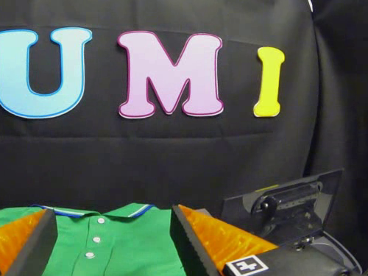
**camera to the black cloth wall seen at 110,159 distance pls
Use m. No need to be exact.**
Around 0.79 metres

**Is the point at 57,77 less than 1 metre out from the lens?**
Yes

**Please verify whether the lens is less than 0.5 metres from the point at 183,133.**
No

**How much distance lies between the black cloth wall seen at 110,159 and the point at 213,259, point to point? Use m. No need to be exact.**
Around 0.74 metres

